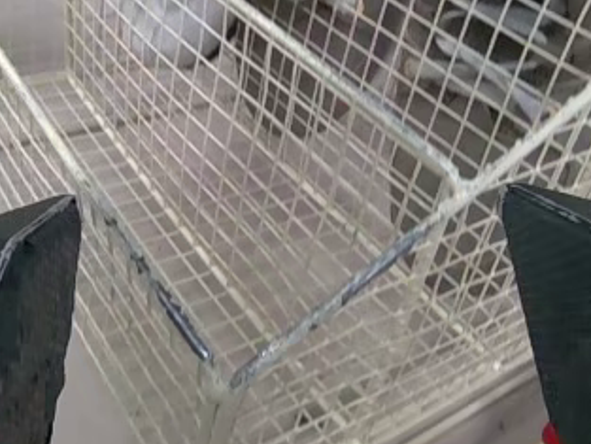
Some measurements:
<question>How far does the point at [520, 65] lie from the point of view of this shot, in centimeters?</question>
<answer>The point at [520, 65] sits about 25.4 cm away.</answer>
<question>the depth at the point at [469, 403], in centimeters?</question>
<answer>Looks like 29.4 cm.</answer>
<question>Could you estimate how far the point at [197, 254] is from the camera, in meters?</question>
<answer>Somewhere near 0.323 m.</answer>
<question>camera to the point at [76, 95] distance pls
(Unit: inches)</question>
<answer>The point at [76, 95] sits about 15.3 in away.</answer>
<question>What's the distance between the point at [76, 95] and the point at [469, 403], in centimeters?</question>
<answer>I get 24.8 cm.</answer>
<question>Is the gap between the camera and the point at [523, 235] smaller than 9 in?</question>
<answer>Yes</answer>
